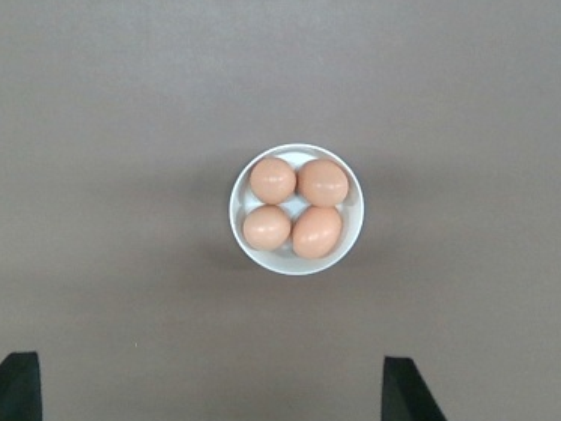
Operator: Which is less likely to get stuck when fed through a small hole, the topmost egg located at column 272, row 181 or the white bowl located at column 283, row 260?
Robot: The topmost egg.
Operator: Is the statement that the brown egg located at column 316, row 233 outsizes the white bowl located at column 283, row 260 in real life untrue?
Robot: Yes.
